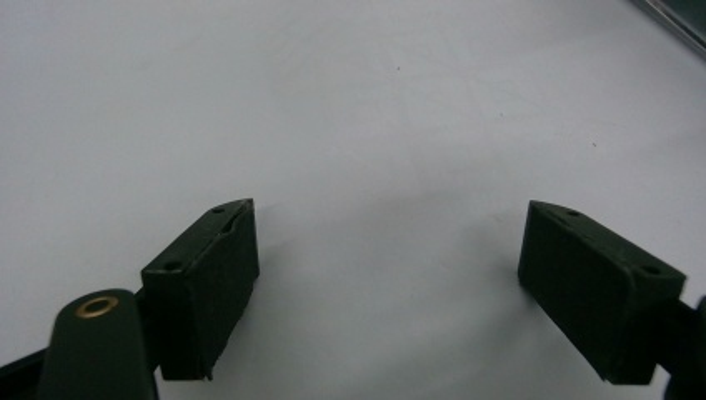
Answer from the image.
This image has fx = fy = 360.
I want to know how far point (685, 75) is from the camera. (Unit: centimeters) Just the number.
14.0
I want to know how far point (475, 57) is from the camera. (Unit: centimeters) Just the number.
14.7
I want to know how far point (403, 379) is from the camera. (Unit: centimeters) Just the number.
9.2
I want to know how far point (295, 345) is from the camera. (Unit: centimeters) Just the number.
9.6
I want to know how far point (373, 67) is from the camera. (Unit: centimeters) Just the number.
14.4
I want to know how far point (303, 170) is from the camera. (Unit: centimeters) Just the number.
12.2
